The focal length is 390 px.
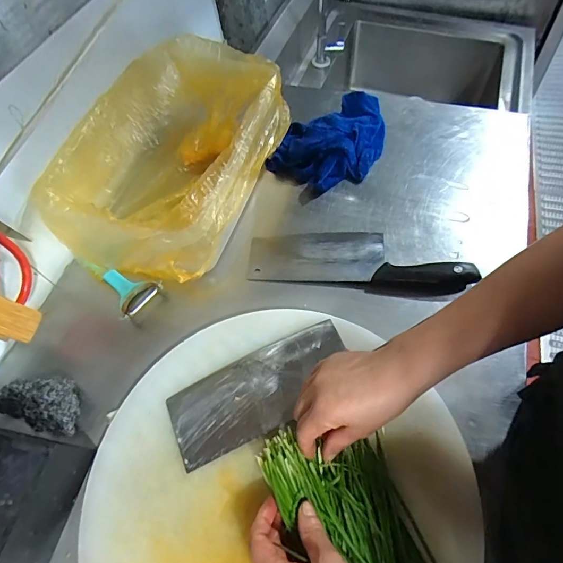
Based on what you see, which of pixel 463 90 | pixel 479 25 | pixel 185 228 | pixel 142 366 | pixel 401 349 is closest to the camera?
pixel 401 349

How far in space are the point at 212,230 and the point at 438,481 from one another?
0.350 meters

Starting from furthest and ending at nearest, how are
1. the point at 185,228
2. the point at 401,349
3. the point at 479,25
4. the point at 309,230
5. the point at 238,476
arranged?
the point at 479,25 → the point at 309,230 → the point at 185,228 → the point at 238,476 → the point at 401,349

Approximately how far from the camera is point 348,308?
48.5 cm

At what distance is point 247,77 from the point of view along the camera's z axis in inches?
23.49

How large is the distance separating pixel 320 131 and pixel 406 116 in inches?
7.42

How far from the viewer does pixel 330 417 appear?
0.322 m

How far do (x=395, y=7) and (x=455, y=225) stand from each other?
2.990 ft

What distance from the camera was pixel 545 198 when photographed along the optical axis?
1741mm

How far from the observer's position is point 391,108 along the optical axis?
0.680m

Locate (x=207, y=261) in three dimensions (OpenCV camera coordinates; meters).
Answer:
(-0.094, -0.027, 0.505)

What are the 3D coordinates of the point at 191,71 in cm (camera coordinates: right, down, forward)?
(-14.4, -33.8, 62.0)

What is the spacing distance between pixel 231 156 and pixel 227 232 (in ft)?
0.317

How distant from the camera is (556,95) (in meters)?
2.238

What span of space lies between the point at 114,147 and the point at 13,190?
0.143m

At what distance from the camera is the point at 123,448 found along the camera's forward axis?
41.1 cm

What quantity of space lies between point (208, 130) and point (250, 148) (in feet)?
0.560

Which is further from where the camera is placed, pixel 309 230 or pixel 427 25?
pixel 427 25

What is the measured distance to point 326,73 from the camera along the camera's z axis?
3.257 feet

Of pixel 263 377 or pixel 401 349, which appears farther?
pixel 263 377

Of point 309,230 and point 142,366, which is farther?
point 309,230

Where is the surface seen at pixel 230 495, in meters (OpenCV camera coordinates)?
(-0.048, 0.204, 0.382)

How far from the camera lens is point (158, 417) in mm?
426
